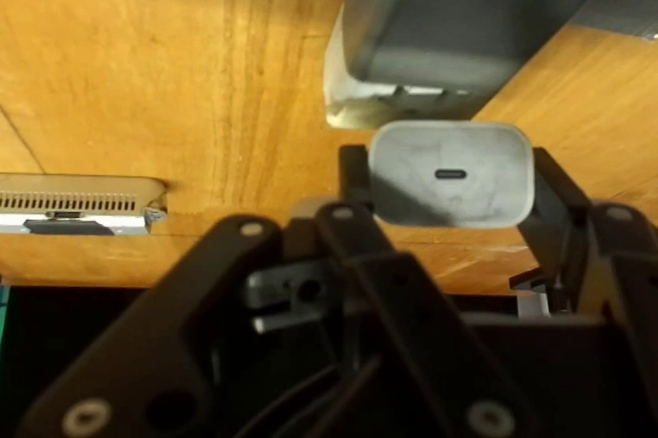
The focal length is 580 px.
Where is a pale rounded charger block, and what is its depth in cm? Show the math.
Location: (450, 167)
Endpoints: (370, 172), (533, 177)
Size in pixels = √((533 − 370)² + (177 − 172)²) = 163 px
Real size ≈ 4.1 cm
Distance from the camera = focal length × real size / size in pixels = 580 × 4.1 / 163 = 14.6 cm
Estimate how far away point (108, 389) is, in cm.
7.7
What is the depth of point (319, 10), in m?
0.166
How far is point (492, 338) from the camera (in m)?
0.089
